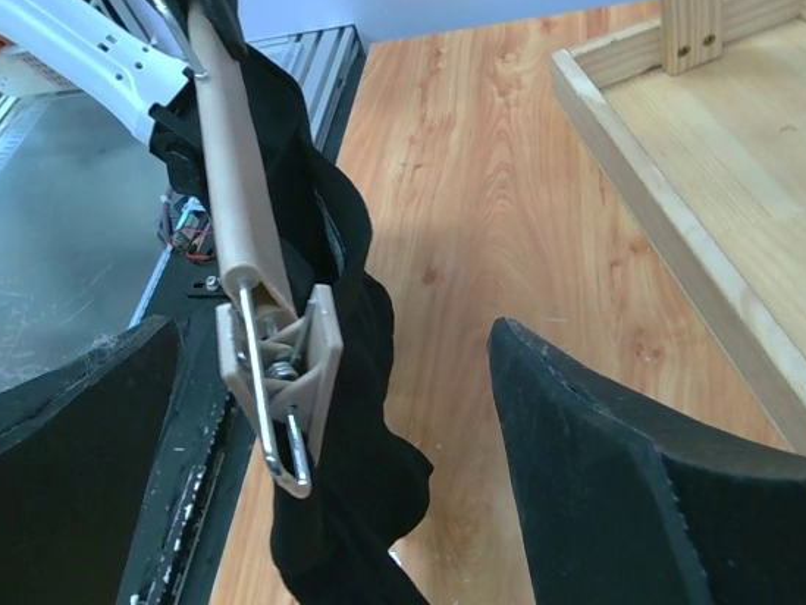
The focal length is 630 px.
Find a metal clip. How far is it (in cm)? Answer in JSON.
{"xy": [279, 366], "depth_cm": 15.1}
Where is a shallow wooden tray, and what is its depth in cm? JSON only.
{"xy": [793, 157], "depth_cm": 46.9}
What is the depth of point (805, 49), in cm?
53.1
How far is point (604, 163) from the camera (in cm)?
51.4
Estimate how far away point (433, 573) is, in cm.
37.6
